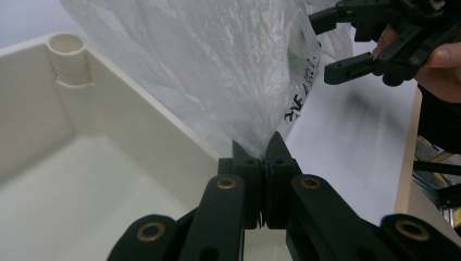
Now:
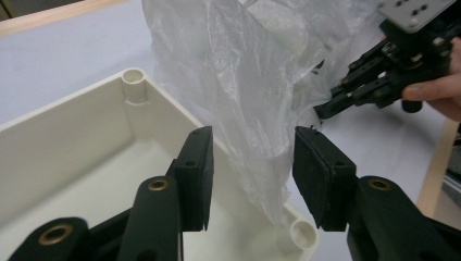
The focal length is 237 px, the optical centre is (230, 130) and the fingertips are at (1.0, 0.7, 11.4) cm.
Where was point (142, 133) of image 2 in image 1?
[86, 126]
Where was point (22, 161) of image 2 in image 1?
out of view
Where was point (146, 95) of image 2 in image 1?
[88, 73]
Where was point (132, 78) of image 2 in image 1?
[64, 48]
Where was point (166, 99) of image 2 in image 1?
[120, 79]
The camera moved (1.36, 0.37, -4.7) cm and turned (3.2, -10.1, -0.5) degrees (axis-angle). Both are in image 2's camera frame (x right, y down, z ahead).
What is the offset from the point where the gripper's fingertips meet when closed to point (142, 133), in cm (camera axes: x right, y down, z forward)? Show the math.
Same point in image 1: (86, 126)
Lens distortion: small
Corrected for the turn = (86, 126) rotated by (-3.2, 10.1, 0.5) degrees = (138, 138)
Disparity in y = 138 - 133 = 5 px, too small to triangulate
Depth ≈ 23.9 cm
Right of the camera = (x - centre x) * depth / focal length = (142 - 230) * 23.9 / 237 = -8.9 cm
Down from the camera = (y - centre y) * depth / focal length = (133 - 130) * 23.9 / 237 = 0.3 cm
Offset = (right, down, depth) - fingertips = (-8.9, 0.3, 23.9) - (1.0, 0.7, 11.4) = (-9.9, -0.4, 12.5) cm
If I closed now, would that point be between the fingertips? no
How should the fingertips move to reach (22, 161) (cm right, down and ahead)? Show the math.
Same point in image 1: out of view, so can't triangulate
Depth ≈ 16.9 cm
Right of the camera ≈ -15.0 cm
Down from the camera ≈ 2.2 cm
Offset = (right, down, depth) - fingertips = (-15.0, 2.2, 16.9) - (1.0, 0.7, 11.4) = (-16.0, 1.5, 5.5) cm
If I closed now, would that point be between the fingertips? no
